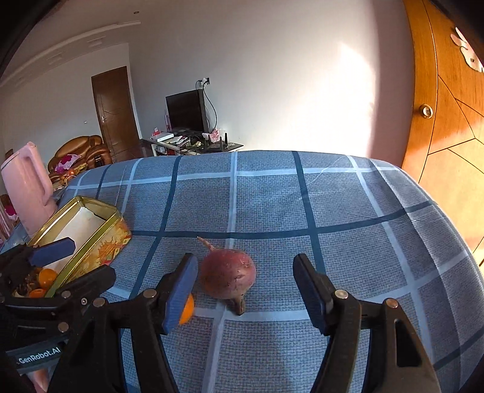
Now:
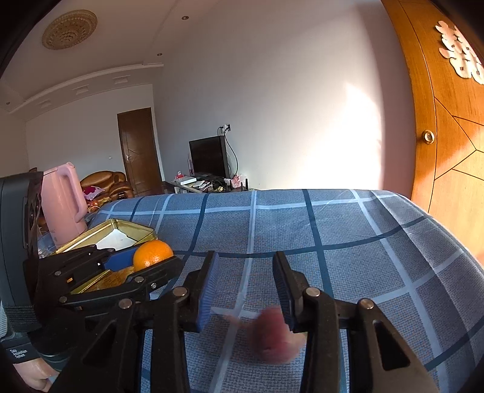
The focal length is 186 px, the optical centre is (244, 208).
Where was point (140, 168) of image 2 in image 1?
[116, 129]
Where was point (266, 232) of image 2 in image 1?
[250, 208]
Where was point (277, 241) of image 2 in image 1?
[264, 220]
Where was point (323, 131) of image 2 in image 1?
[311, 87]
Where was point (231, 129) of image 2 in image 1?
[210, 82]
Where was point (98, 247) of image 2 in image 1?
[67, 232]
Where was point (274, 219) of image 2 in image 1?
[259, 189]
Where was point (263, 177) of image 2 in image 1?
[245, 130]
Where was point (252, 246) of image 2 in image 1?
[233, 224]
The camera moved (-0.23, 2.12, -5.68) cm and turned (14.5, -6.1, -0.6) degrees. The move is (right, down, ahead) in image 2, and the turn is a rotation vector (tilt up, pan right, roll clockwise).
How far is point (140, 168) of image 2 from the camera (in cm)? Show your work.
Same point in image 1: (116, 129)
Lens distortion: too large to triangulate
Depth: about 389.0 cm
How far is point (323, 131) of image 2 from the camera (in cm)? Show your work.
Same point in image 1: (311, 87)
Lens distortion: too large to triangulate
Depth: about 105.5 cm
